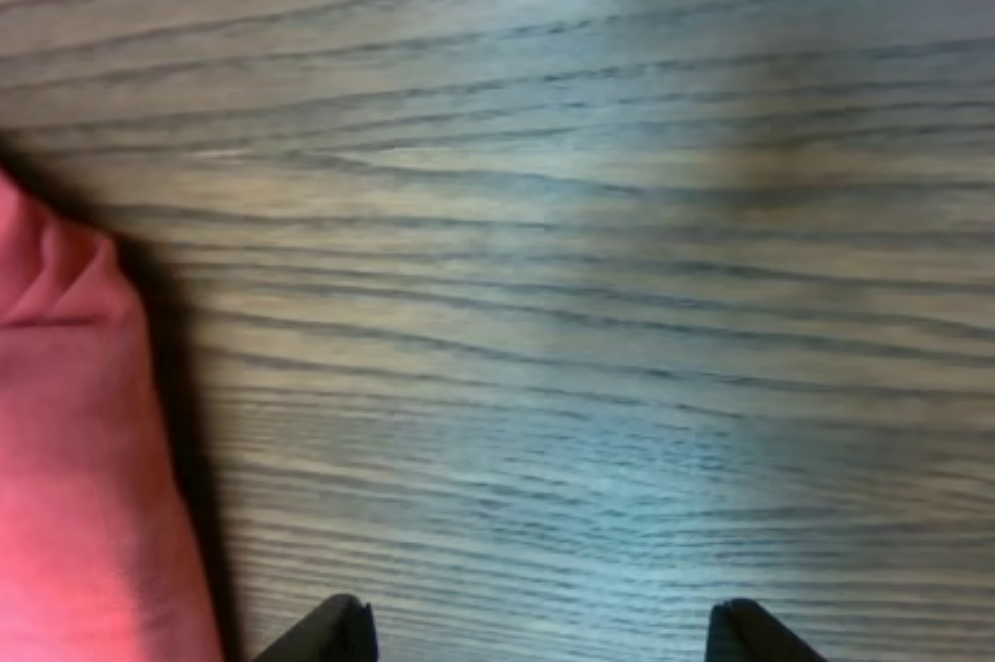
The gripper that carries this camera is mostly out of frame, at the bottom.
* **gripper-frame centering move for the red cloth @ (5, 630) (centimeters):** 12 to the left and 5 down
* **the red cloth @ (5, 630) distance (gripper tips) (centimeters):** 14
